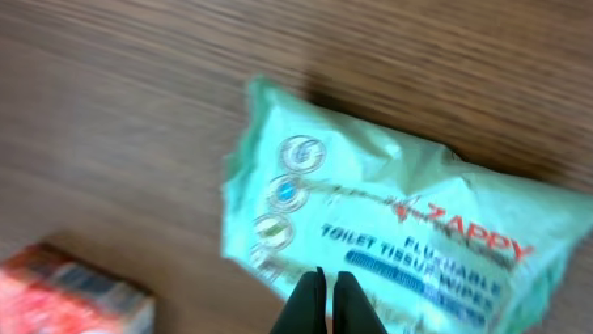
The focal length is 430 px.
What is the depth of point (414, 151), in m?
0.14
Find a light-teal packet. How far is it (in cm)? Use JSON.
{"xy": [356, 199], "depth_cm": 13.7}
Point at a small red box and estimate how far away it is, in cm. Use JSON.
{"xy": [72, 317], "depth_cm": 19.6}
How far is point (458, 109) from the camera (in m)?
0.15
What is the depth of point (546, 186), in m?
0.13
